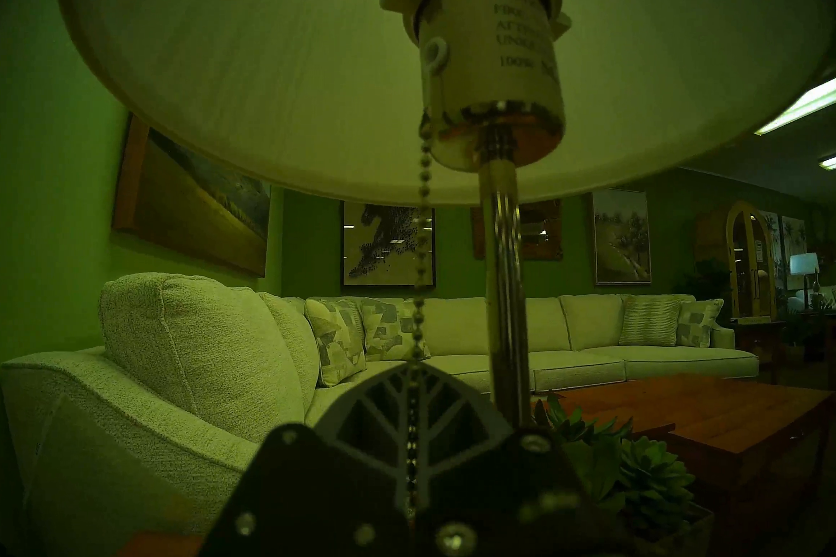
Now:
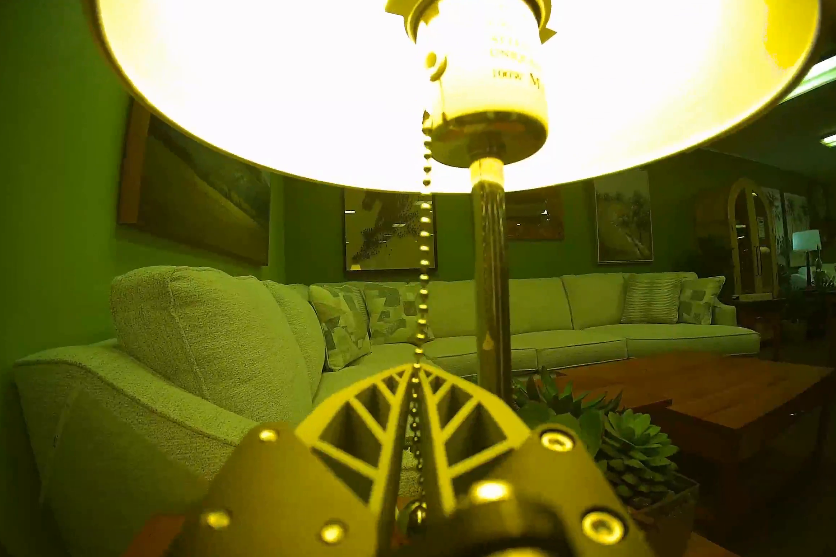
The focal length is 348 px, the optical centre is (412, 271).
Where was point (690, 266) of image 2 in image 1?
[688, 289]
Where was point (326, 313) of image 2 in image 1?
[322, 328]
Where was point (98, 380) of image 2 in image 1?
[82, 388]
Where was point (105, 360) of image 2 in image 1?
[90, 368]
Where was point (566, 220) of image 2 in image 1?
[564, 239]
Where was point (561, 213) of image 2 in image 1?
[559, 233]
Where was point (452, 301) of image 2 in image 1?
[449, 319]
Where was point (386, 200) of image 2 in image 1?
[386, 215]
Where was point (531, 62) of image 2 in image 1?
moved
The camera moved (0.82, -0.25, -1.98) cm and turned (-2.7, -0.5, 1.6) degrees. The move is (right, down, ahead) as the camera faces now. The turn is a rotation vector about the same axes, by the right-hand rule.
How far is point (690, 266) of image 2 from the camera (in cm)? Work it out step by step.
In image 1: (688, 289)
Lens distortion: too large to triangulate
Depth ≈ 340.5 cm
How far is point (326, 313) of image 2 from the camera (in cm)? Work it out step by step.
In image 1: (322, 328)
Lens distortion: small
Corrected for the turn = (322, 328) rotated by (2.7, 0.5, -1.6) degrees = (327, 314)
Parallax in x = 327 - 326 = 1 px, too small to triangulate
Depth ≈ 172.2 cm
